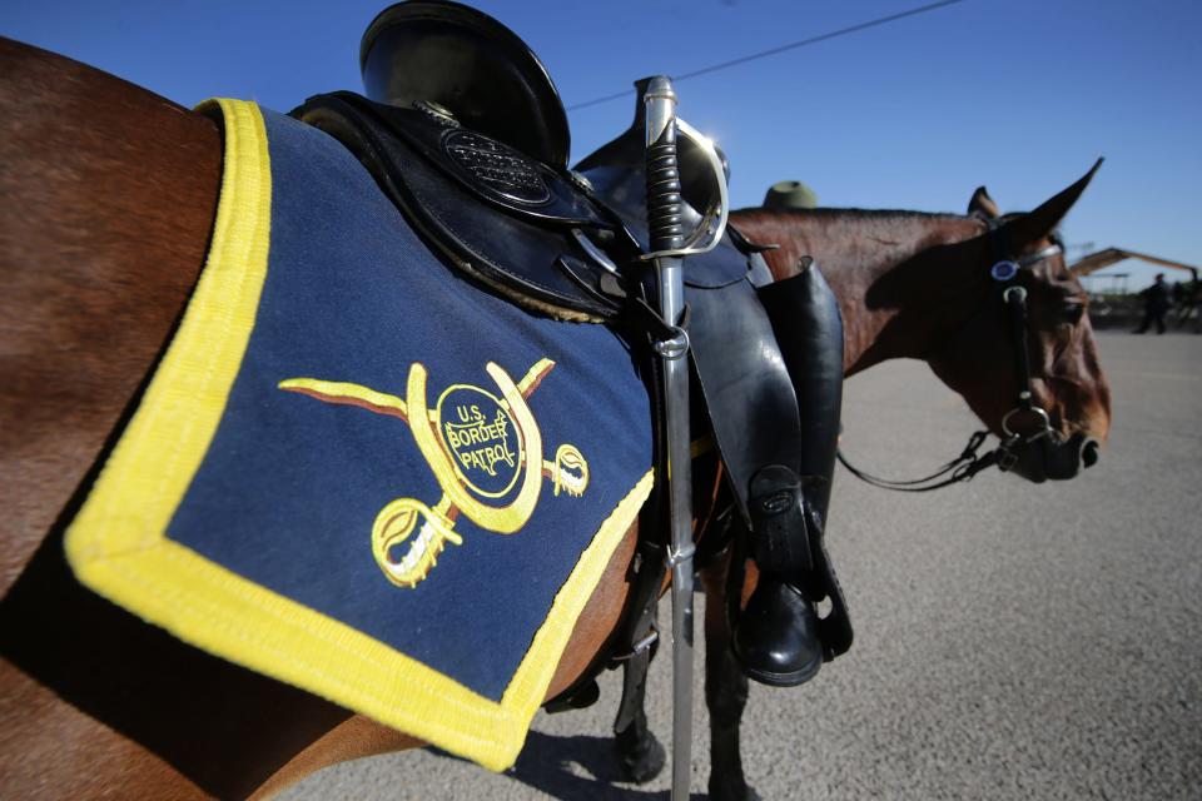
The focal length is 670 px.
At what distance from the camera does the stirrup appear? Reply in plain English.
Close to 79.0 cm.
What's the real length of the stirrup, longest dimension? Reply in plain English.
around 25.2 cm
